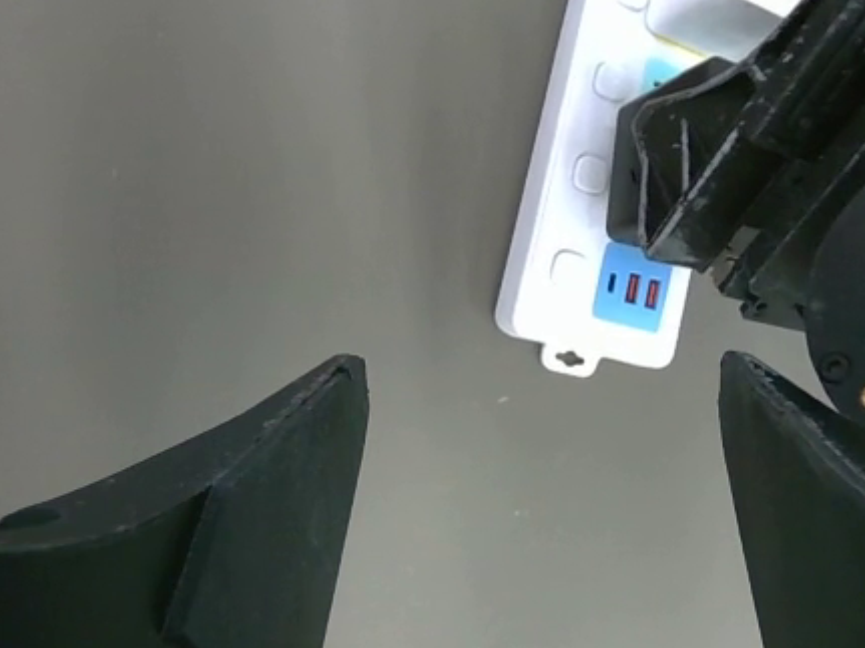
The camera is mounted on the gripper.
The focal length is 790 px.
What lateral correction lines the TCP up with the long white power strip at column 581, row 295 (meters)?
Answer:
0.017m to the right, approximately.
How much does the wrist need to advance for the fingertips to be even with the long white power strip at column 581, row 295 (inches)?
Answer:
About 5.0in.
